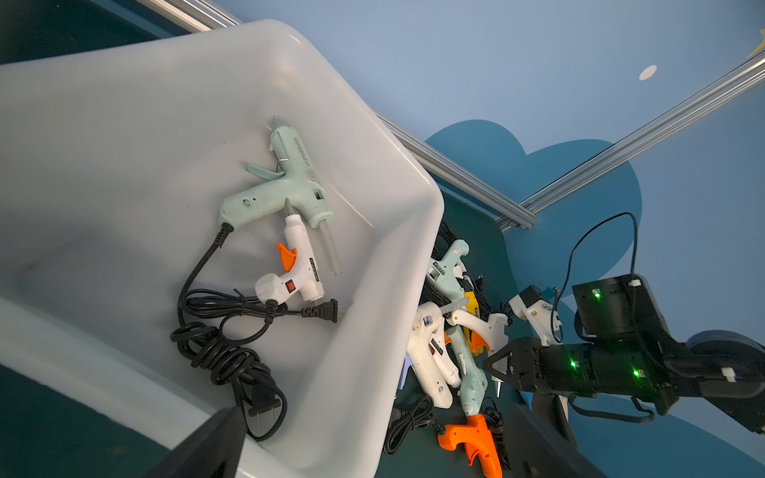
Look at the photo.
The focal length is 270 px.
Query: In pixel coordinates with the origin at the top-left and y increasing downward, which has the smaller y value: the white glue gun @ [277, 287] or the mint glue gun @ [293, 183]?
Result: The mint glue gun
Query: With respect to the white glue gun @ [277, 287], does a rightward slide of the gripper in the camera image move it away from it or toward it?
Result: Away from it
